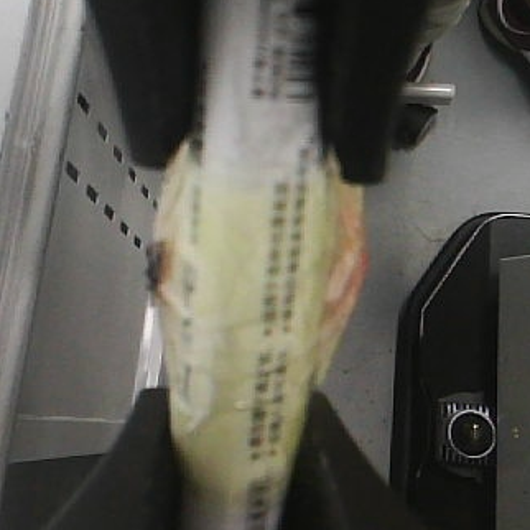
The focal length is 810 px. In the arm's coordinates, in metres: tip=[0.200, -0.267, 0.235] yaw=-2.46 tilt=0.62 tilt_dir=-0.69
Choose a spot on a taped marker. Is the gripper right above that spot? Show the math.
Taped marker: at (259, 272)
Where the gripper would land: (231, 451)
Offset right in the image ≈ 0.007 m
Offset up in the image ≈ 0.018 m
Image right, in the arm's axes = (cos(yaw), sin(yaw)) = (cos(-2.46), sin(-2.46)) = (-0.777, -0.630)
Image up, in the arm's axes = (-sin(yaw), cos(yaw)) = (0.630, -0.777)
Move = offset right * image right + offset up * image up = 0.007 * (-0.777, -0.630) + 0.018 * (0.630, -0.777) = (0.006, -0.018) m
Target = tip + move = (0.200, -0.267) + (0.006, -0.018) = (0.206, -0.285) m
Distance to move = sqrt(0.006^2 + (-0.018)^2) = 0.019 m
Lined up (within 0.02 m)? 0.019 < 0.02, so yes
